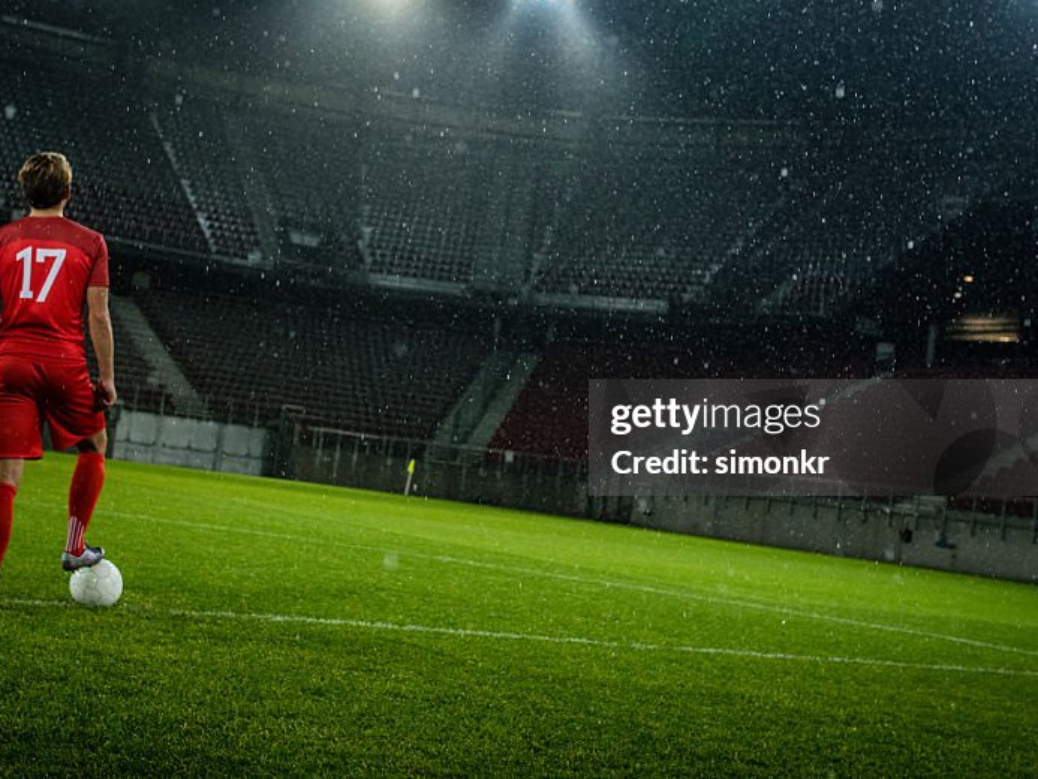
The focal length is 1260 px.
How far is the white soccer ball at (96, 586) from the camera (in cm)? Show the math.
Endpoints: (68, 583), (123, 583)
Physical size ≈ 25.8 cm
Size in the image = 123 − 68 = 55 px
Distance = focal length × physical size ÷ size in the image = 1260 × 25.8 ÷ 55 = 591.1 cm
